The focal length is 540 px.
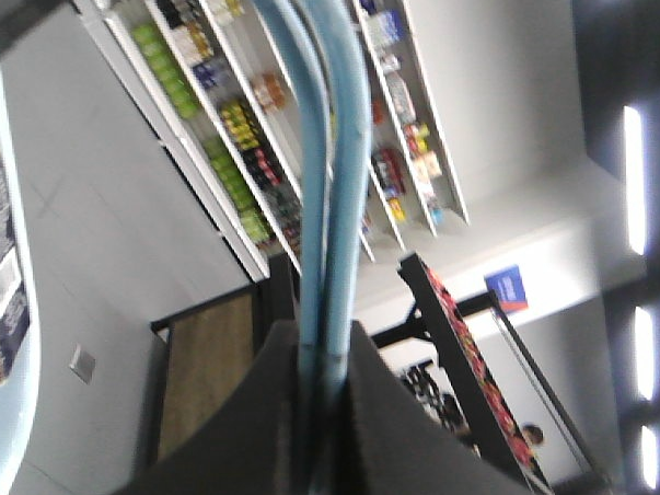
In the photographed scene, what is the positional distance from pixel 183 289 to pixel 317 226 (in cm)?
319.4

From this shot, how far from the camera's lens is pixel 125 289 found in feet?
8.27

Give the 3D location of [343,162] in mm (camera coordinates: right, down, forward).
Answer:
(2, -13, 83)

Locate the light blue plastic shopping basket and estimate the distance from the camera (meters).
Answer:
(7,422), 0.249 meters

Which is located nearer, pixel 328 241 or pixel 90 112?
pixel 328 241

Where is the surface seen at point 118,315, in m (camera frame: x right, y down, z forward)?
(-0.926, 0.299, 2.380)

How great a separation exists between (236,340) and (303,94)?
7.591ft

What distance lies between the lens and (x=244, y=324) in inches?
93.82

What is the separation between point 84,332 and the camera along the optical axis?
2.10 metres

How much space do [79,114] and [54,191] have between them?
659 mm

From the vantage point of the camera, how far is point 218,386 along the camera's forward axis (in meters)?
2.17

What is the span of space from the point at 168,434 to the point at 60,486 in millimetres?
455

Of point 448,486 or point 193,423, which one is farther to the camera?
point 193,423

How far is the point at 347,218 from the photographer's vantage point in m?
0.09

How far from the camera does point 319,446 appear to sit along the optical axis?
9.3 cm

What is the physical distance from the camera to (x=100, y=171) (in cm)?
270.3

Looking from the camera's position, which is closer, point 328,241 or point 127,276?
point 328,241

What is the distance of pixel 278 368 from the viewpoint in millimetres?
95
